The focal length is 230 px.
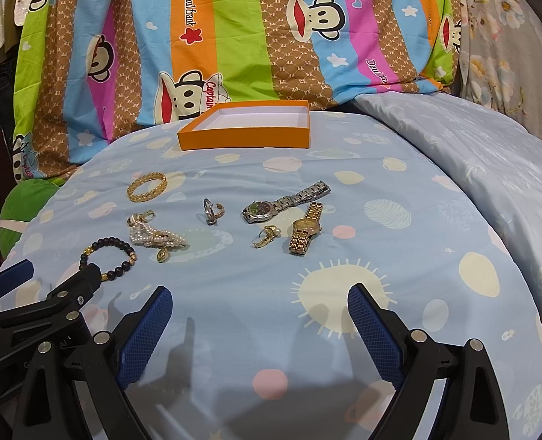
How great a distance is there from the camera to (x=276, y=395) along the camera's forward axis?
0.10m

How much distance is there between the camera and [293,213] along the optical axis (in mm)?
215

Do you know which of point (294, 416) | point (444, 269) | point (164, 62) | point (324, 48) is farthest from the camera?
point (324, 48)

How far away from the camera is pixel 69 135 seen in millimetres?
471

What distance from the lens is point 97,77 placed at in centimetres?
49.8

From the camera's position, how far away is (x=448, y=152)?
0.26 meters

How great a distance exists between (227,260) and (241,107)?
1.385 ft

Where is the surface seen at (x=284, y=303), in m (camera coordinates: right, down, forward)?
(0.009, 0.054, 0.145)

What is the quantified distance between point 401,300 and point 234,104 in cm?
49.9

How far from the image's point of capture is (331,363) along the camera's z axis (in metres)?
0.11

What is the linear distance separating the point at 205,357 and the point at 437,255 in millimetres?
195

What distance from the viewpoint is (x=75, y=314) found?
0.07m

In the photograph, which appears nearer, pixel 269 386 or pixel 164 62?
pixel 269 386

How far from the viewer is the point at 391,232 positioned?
0.19 metres

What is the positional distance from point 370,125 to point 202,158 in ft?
1.10

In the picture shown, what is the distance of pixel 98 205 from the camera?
0.25 meters

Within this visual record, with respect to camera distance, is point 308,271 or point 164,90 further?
point 164,90

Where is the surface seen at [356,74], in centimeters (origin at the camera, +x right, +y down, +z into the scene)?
(25.0, -42.1, 54.7)

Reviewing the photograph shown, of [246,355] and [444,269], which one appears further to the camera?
[444,269]

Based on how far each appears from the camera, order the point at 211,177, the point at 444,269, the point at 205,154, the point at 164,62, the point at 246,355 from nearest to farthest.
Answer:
the point at 246,355
the point at 444,269
the point at 211,177
the point at 205,154
the point at 164,62

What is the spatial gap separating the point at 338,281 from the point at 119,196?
11.05 inches

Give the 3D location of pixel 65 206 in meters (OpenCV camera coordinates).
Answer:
(-0.321, -0.024, 0.258)

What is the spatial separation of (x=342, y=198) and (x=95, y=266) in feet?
0.73
